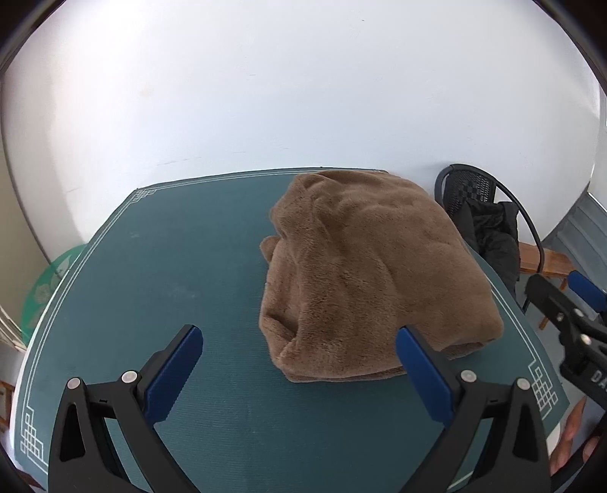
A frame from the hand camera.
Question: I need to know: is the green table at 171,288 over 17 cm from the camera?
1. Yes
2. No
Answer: 1

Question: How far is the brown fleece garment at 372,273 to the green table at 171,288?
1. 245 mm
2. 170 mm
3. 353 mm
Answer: 1

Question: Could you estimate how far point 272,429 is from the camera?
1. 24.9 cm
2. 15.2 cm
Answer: 2

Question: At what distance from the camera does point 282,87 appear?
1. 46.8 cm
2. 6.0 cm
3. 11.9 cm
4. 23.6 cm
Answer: 1

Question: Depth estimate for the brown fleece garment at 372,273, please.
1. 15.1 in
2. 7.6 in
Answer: 2

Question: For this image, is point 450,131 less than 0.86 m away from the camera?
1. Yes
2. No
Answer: 1

